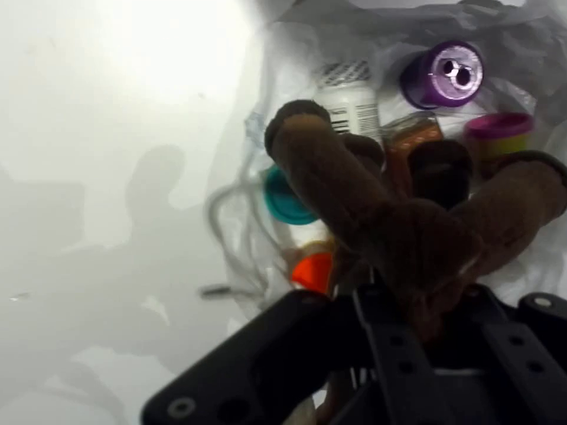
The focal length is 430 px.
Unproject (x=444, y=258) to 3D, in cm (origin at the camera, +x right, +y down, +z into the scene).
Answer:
(4.6, 1.3, 12.1)

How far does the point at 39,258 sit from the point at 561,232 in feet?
1.528

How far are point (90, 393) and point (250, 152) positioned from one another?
0.272 metres

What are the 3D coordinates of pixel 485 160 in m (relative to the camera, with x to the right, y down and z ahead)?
(0.163, -0.042, 0.337)

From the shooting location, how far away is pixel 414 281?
12.1 cm

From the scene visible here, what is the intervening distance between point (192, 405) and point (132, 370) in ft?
1.199

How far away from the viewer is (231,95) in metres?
0.352

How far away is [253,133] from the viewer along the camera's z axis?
344 millimetres

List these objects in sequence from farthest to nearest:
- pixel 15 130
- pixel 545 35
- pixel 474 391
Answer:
1. pixel 15 130
2. pixel 545 35
3. pixel 474 391

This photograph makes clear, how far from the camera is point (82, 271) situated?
15.24 inches

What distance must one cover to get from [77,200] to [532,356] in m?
0.362

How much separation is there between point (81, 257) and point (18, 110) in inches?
4.92

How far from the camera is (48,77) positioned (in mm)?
347

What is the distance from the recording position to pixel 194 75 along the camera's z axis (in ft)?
1.141

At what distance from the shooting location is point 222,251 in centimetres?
38.5

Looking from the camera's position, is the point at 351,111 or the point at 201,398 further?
the point at 351,111

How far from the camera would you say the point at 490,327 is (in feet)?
0.325

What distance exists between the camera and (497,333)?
96 millimetres

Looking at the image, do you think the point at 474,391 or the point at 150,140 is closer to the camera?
the point at 474,391

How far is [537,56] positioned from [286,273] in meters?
0.264

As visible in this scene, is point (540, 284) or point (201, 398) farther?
point (540, 284)

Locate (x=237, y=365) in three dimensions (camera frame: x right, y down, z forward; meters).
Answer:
(-0.010, 0.034, 0.096)

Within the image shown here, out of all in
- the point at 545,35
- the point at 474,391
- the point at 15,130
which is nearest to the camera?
the point at 474,391
